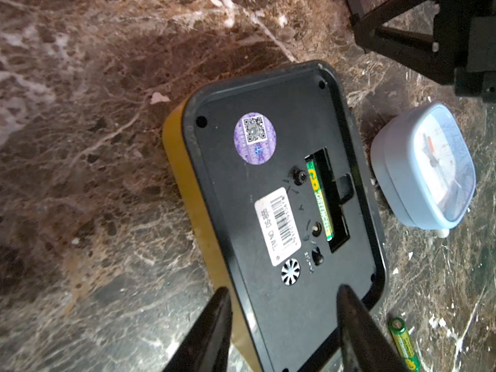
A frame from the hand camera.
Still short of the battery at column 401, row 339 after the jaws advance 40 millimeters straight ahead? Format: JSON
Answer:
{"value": true}
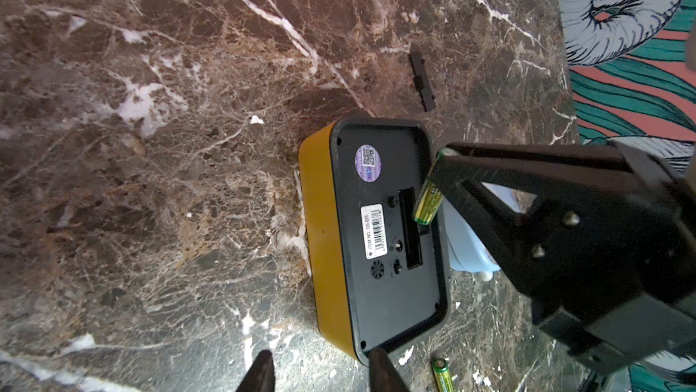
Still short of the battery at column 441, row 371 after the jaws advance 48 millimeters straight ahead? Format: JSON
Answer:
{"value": true}
